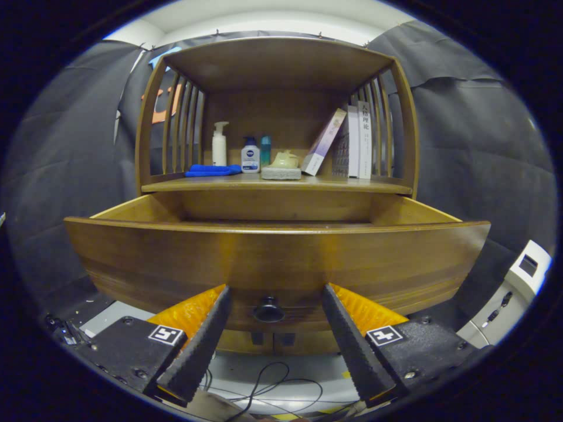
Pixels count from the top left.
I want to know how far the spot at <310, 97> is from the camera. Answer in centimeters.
Around 55.9 cm.
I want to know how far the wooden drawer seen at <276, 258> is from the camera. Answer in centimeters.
Around 13.6 cm.
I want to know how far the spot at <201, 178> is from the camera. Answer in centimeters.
Around 43.1 cm.
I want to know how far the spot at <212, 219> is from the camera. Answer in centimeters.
Around 44.6 cm.
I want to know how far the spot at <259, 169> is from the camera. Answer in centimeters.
Around 60.8 cm.
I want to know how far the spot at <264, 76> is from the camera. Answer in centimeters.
Around 43.5 cm.
